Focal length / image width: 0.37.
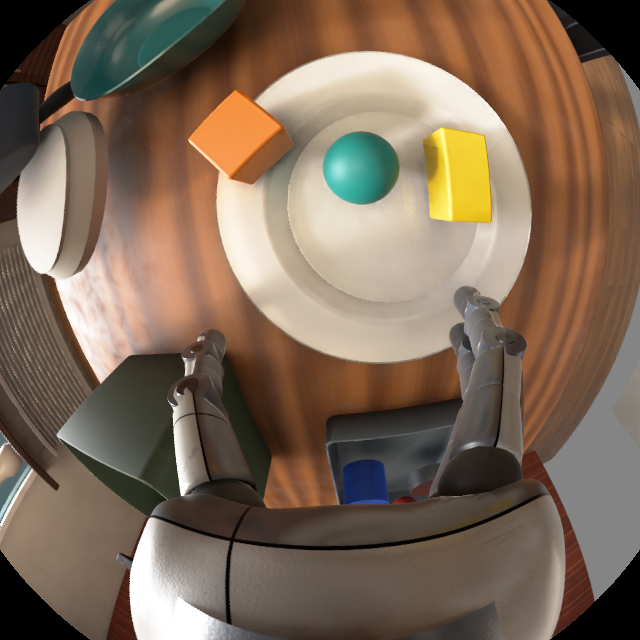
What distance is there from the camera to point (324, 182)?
13.0cm

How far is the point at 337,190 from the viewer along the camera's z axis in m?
0.098

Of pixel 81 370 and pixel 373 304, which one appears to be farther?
pixel 81 370

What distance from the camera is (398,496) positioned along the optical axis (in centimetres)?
29.4

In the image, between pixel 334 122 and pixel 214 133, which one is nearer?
pixel 214 133

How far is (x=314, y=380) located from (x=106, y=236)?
0.241 meters

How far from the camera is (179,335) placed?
0.191m

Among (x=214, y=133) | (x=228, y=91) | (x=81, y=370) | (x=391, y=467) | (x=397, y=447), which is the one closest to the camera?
(x=214, y=133)

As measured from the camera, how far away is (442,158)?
0.285ft

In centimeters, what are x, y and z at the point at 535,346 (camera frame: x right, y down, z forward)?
(23.3, 2.9, 18.1)

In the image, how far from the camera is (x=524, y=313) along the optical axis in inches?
6.52

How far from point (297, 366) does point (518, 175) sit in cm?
23.2

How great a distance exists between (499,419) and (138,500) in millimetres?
326

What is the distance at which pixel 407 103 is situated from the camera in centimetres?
9.7

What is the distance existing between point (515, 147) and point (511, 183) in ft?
0.095

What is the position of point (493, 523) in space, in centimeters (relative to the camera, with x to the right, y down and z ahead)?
(2.4, 2.8, 1.8)

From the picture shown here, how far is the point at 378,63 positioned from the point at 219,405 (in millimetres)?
204

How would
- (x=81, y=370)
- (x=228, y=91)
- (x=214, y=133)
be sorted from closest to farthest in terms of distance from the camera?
(x=214, y=133) < (x=228, y=91) < (x=81, y=370)

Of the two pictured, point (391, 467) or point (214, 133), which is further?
point (391, 467)

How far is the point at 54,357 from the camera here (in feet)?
3.152

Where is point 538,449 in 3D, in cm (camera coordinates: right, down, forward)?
(249.9, 148.1, 159.3)

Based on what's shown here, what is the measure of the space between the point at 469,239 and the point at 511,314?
0.296 feet

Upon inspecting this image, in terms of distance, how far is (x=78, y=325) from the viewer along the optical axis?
0.196 meters
